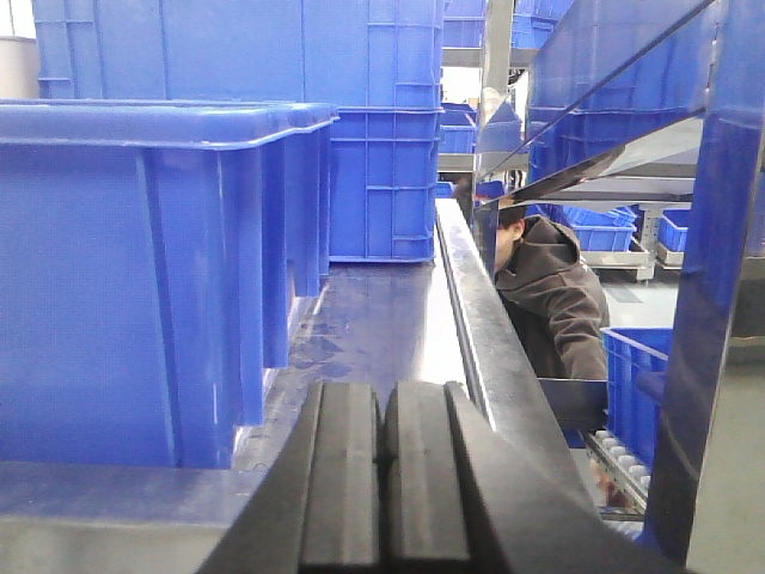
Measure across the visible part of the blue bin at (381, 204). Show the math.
Real span: about 16.3 cm
Edge pixels: (380, 261), (385, 109)
Span in pixels = sqrt((385 - 380)^2 + (261 - 109)^2) = 152 px
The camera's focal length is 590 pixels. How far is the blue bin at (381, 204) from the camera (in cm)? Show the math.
Distance = focal length * real span / span in pixels = 590 * 16.3 / 152 = 63.3 cm
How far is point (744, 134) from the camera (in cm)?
19.4
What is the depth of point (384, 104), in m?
0.617
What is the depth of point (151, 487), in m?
0.255
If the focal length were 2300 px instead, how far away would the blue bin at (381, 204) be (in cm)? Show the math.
Distance = focal length * real span / span in pixels = 2300 * 16.3 / 152 = 246.6 cm
